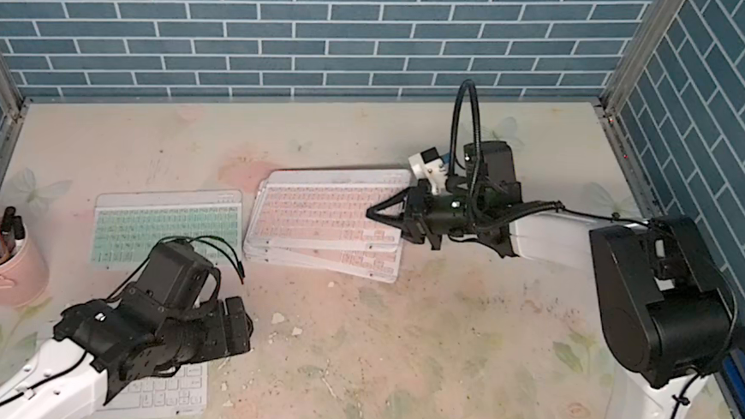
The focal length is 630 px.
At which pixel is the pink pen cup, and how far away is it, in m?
(21, 279), 0.907 m
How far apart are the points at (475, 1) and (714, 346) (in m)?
0.710
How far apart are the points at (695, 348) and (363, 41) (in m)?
0.765
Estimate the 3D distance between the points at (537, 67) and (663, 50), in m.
0.211
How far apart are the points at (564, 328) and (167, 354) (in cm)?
61.3
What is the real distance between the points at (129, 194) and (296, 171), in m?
0.292
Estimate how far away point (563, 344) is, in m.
0.927
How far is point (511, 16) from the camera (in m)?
1.123
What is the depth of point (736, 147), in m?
0.944
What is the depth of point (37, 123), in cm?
120.6
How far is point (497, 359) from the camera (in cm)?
90.7
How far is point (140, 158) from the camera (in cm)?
114.6
